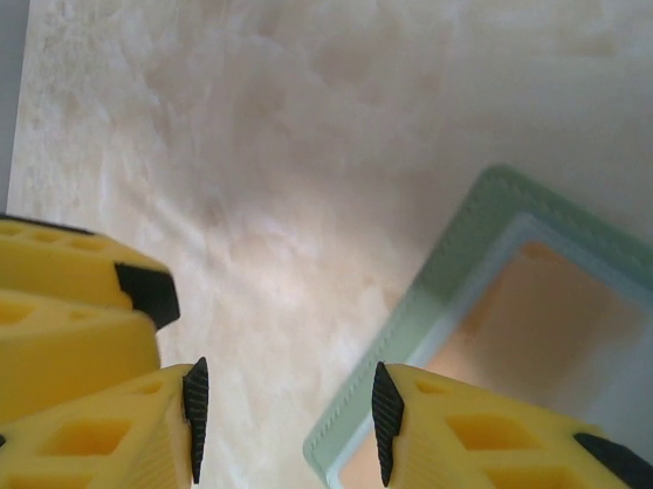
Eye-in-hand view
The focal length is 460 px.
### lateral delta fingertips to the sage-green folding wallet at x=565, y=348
0.059 metres right

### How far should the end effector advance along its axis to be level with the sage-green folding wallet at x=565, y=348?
0.006 metres

